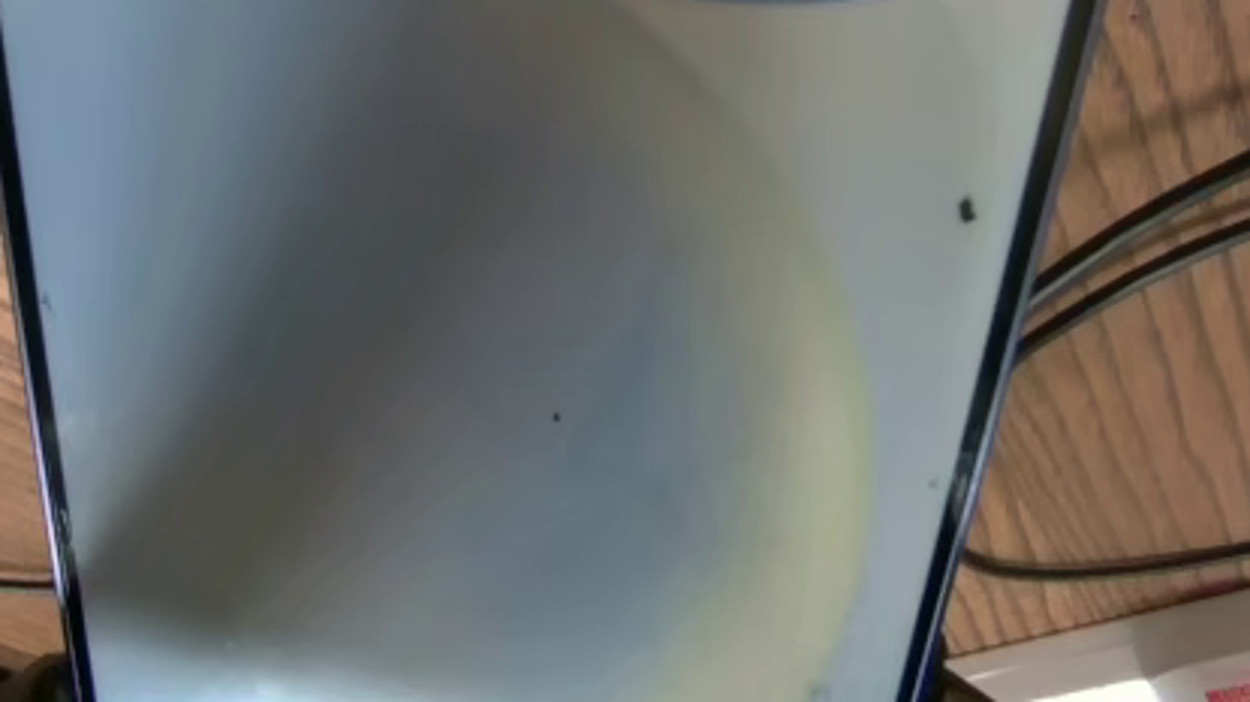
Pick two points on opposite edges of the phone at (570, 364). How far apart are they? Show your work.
True size ≈ 7.7 cm
Endpoints: (25, 364), (1007, 364)
Size in the image = 1007 - 25 = 982 px
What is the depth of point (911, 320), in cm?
7.4
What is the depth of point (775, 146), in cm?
6.9
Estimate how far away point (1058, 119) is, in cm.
6.8
